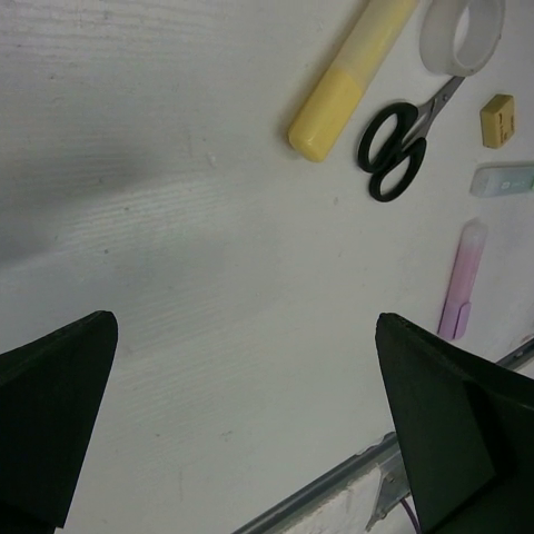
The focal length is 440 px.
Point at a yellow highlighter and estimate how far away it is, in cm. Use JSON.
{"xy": [319, 122], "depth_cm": 20.6}
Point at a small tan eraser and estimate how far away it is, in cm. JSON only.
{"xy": [497, 114], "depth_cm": 30.1}
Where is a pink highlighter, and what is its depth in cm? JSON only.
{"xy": [457, 306], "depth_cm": 39.1}
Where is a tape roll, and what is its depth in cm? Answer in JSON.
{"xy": [445, 56], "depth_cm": 24.3}
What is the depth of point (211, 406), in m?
0.27
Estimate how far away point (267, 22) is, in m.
0.19
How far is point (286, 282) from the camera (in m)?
0.26
